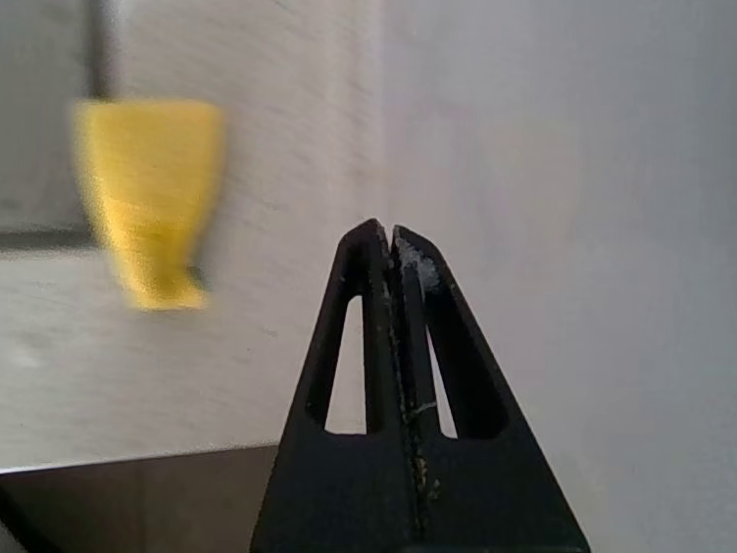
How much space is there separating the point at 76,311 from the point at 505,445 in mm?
259

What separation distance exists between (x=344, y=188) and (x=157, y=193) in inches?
3.59

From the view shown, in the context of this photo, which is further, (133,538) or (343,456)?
(133,538)

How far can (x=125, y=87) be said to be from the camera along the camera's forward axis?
0.989 feet

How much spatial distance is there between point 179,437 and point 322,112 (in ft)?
0.58

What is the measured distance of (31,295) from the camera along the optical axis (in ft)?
0.93

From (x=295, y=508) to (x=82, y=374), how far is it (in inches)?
9.89

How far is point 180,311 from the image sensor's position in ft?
1.01

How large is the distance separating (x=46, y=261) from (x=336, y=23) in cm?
18.4

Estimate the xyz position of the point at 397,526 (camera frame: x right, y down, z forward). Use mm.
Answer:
(3, 28, 72)

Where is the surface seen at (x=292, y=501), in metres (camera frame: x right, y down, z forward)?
(-0.009, 0.027, 0.075)

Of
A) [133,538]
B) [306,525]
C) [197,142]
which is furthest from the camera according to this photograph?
[133,538]

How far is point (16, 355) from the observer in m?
0.28

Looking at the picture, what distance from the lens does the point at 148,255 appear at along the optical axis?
290 millimetres

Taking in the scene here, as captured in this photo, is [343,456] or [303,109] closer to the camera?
[343,456]

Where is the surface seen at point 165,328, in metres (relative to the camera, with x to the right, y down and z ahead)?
(-0.101, 0.026, 0.304)

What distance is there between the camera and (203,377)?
0.31 m

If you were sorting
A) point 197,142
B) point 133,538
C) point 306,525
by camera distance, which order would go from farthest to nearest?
point 133,538 > point 197,142 > point 306,525

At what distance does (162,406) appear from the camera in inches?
11.87

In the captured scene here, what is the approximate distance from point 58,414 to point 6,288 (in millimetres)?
63

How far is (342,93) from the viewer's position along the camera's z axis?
1.037 ft

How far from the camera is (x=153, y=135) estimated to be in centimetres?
29.8

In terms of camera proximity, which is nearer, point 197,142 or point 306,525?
point 306,525
